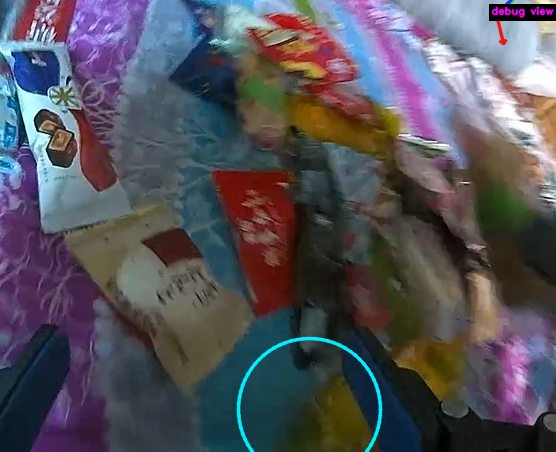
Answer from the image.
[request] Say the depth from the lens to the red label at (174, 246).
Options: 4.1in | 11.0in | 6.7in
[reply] 6.7in
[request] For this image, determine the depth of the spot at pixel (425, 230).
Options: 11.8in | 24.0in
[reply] 11.8in
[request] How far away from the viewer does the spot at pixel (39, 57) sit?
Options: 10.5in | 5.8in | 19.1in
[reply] 5.8in
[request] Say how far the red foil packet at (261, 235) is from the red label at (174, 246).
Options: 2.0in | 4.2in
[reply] 2.0in
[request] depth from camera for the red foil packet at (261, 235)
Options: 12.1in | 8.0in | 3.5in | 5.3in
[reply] 8.0in
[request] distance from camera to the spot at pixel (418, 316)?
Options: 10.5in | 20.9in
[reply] 10.5in
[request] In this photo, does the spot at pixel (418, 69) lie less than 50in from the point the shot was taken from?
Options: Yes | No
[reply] Yes
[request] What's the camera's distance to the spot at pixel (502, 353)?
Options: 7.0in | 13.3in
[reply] 13.3in
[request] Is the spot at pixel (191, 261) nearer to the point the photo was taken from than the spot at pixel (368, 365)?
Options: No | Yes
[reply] No
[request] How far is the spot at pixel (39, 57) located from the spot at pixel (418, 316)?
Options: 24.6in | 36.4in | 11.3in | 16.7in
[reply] 11.3in
